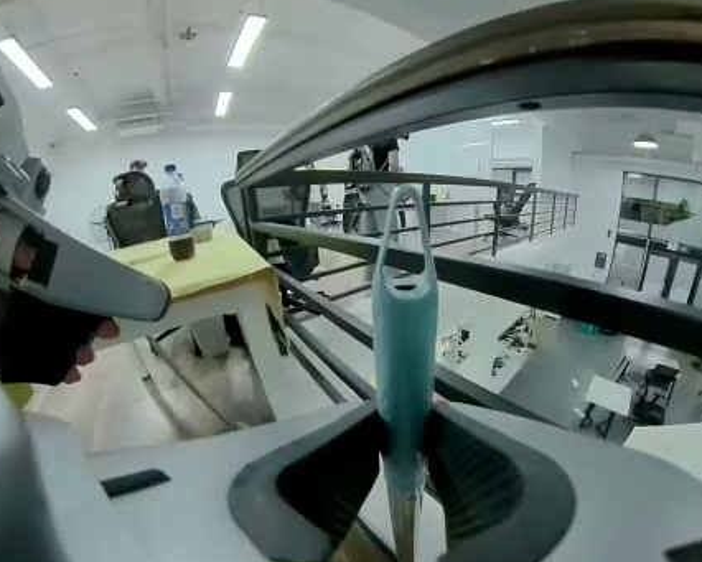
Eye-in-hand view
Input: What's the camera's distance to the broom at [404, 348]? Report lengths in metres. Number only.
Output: 0.082
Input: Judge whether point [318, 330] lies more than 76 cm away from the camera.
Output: yes
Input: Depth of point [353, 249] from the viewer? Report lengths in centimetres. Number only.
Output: 41.1
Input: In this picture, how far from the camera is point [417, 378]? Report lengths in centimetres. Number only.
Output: 8.3
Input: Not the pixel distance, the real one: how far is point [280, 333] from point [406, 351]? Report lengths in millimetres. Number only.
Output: 1221
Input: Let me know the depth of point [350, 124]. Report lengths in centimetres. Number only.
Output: 32.6
